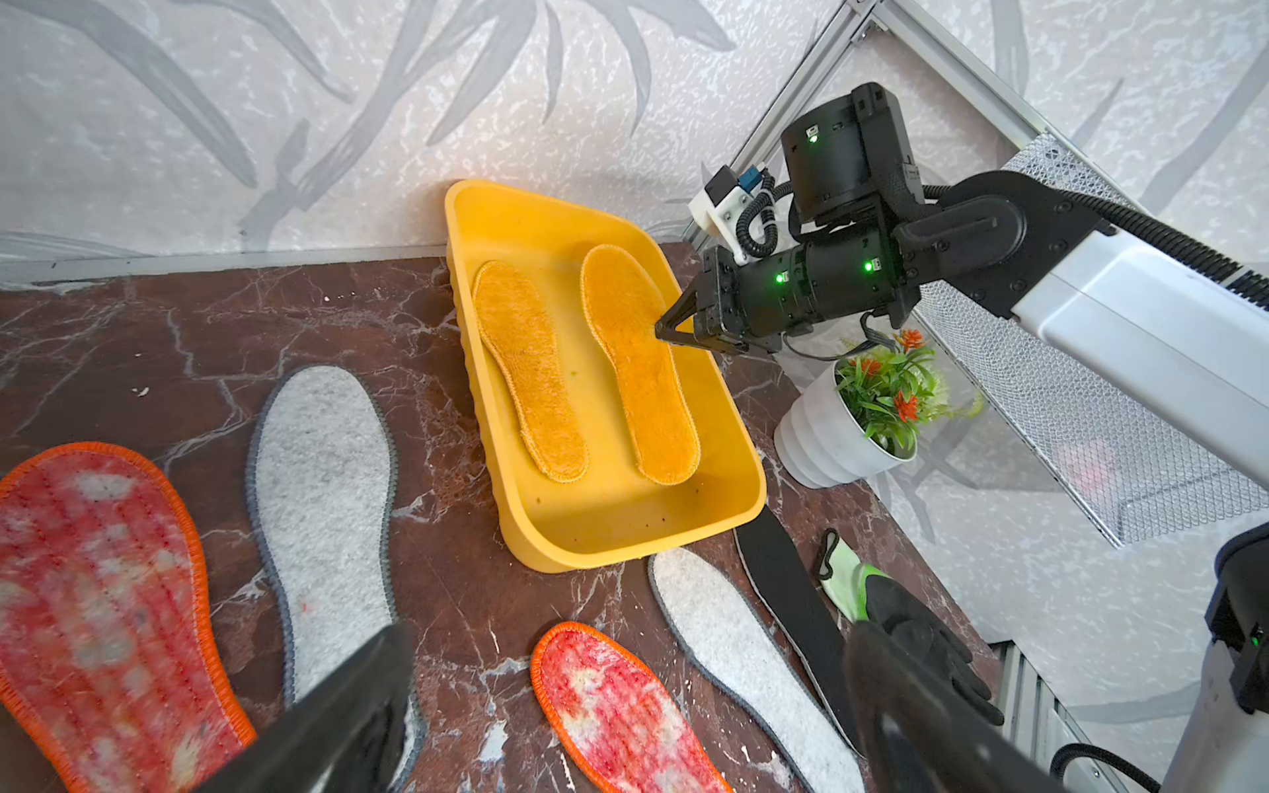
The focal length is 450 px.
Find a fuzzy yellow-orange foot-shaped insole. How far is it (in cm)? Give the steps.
Pixel: (623, 304)
Edges: (602, 245), (684, 479)
Apparent size = √((684 − 602)² + (479 − 245)²) = 248 px
Actual size ≈ 24.2 cm
Depth = focal length × actual size ÷ apparent size = 450 × 24.2 ÷ 248 = 43.9 cm
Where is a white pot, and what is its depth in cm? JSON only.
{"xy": [826, 450], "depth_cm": 49.8}
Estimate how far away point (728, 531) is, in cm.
45.4
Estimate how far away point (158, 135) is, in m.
0.284
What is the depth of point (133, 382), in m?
0.271
